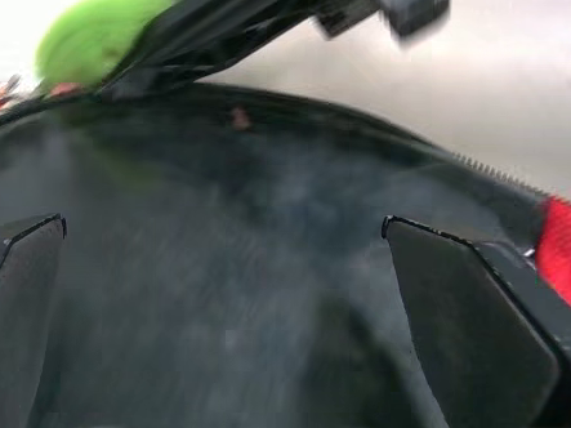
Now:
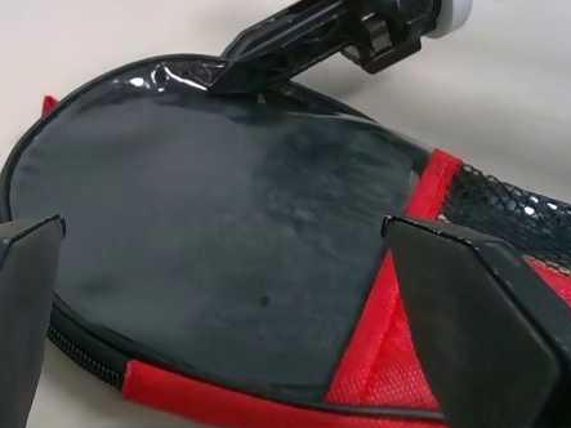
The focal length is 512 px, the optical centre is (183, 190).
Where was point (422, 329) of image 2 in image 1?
on the gripper
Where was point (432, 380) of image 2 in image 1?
on the gripper
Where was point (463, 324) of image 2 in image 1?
on the gripper
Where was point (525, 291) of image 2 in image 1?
on the gripper
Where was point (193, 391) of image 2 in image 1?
out of view
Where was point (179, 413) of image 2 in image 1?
out of view
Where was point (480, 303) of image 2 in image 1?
on the gripper
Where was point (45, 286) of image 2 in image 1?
on the gripper
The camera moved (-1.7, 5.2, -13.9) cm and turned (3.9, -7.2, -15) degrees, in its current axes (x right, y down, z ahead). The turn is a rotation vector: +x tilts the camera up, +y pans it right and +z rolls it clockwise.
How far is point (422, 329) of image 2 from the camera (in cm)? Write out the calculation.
In image 1: it moves with the camera, so can't triangulate
Estimated depth ~ 8.8 cm
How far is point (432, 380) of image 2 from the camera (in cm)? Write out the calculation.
In image 1: it moves with the camera, so can't triangulate
Estimated depth ~ 8.3 cm
